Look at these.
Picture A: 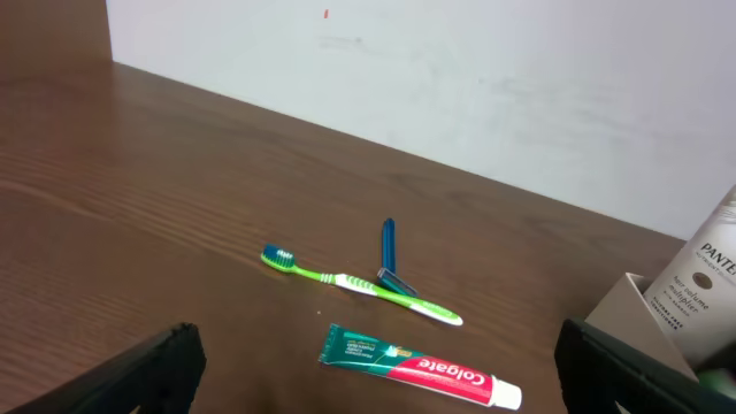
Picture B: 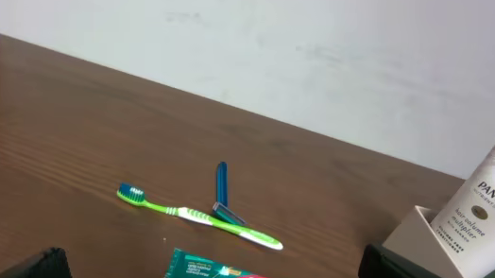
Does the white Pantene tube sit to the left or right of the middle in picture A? right
